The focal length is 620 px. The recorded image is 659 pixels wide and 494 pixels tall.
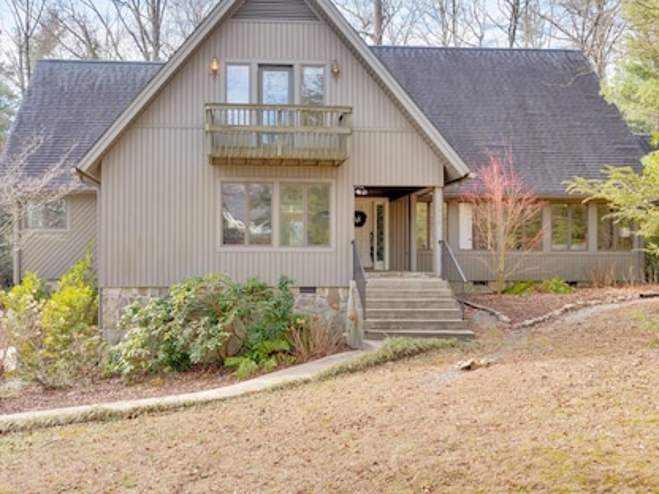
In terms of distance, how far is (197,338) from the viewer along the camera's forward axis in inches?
415

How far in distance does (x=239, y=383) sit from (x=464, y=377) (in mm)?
3376

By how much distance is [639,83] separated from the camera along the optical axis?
16.1 m

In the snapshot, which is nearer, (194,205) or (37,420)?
(37,420)

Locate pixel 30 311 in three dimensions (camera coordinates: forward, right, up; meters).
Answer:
(11.15, -5.32, -1.14)

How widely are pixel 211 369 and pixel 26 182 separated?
7803mm

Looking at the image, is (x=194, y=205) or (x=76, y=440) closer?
(x=76, y=440)

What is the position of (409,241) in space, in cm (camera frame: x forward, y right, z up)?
(1488, 192, 14)

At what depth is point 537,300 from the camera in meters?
14.1

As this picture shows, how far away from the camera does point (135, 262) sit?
1181 centimetres

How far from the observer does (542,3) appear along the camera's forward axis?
81.1 ft

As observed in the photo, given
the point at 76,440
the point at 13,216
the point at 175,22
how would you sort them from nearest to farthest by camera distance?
the point at 76,440, the point at 13,216, the point at 175,22

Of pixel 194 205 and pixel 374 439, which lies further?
pixel 194 205

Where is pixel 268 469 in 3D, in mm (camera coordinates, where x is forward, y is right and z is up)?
(5343, -521, -1901)

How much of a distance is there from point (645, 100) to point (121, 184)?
37.4 feet

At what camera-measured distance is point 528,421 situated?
5754 millimetres

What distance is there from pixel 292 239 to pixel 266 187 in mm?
1126

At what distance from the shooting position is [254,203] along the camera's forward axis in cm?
1206

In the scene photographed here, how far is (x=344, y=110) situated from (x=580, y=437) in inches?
300

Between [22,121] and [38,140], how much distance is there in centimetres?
144

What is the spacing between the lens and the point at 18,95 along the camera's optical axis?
2845 centimetres

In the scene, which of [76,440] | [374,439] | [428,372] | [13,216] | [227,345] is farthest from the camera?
[13,216]

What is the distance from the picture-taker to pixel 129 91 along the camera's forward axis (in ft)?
60.5
